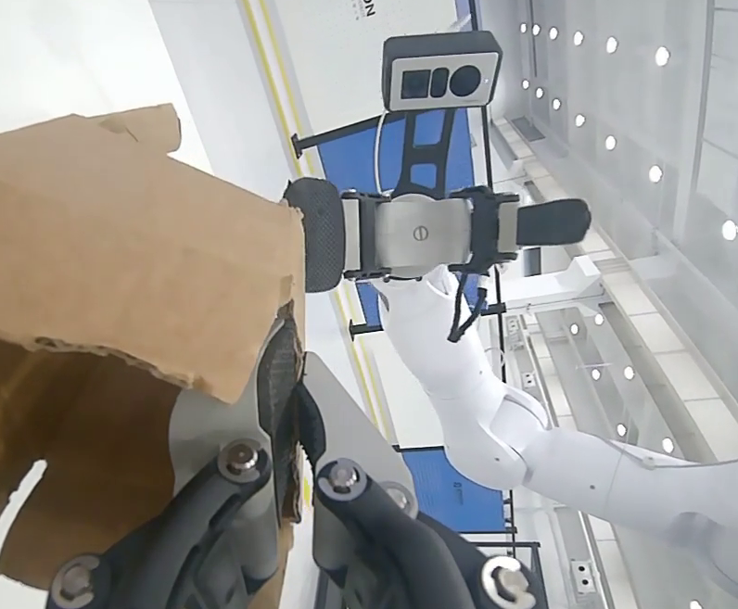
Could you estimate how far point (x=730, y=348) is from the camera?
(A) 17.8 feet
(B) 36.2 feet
A
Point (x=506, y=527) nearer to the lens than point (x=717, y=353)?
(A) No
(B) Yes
B
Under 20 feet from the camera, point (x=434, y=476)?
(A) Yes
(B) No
A
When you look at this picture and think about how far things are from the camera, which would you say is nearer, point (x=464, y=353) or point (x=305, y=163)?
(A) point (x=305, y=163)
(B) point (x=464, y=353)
B
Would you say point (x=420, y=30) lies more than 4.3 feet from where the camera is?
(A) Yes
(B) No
A
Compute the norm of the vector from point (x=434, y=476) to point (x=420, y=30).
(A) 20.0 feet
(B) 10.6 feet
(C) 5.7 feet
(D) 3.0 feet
B
